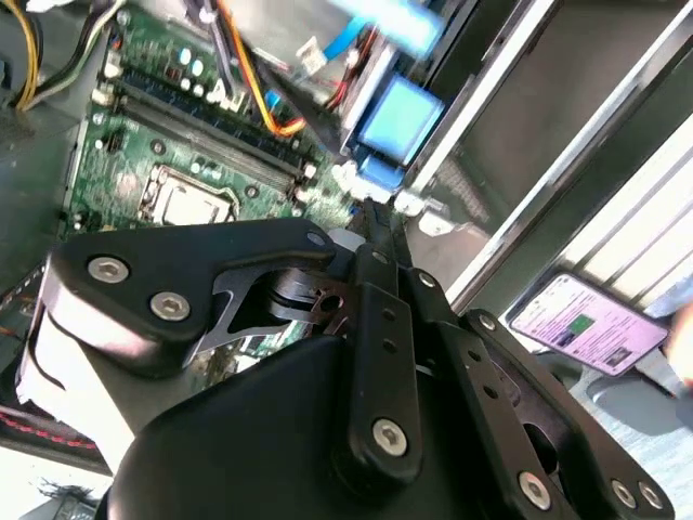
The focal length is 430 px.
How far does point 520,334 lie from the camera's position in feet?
1.403

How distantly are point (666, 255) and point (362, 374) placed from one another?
0.435 metres

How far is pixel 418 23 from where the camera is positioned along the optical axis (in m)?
0.105

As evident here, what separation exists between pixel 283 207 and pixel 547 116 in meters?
0.200

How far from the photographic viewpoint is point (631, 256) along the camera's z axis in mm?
392

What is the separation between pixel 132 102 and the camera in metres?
0.293

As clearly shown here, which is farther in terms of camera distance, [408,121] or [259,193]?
[259,193]

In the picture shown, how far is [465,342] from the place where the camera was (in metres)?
0.097

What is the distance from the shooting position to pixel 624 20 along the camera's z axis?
19.3cm

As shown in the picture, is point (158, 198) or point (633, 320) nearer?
point (158, 198)

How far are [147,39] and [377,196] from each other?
0.209 m

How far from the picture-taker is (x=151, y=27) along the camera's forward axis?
0.913ft

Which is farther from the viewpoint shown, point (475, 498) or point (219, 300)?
point (219, 300)

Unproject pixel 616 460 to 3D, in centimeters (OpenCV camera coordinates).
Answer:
(5.5, 4.1, 8.6)

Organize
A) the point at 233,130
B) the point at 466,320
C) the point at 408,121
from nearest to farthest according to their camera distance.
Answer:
the point at 466,320
the point at 408,121
the point at 233,130

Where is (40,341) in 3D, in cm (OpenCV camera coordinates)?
(-5.4, 1.5, 7.5)

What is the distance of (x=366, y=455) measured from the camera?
0.194 feet

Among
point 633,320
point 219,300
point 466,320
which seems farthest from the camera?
point 633,320

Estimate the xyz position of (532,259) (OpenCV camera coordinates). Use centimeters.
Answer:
(8.1, 0.1, 18.4)

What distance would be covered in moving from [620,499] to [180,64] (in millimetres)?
314

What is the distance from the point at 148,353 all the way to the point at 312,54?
0.757ft

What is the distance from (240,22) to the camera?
0.950 feet

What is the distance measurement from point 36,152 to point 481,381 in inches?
12.32
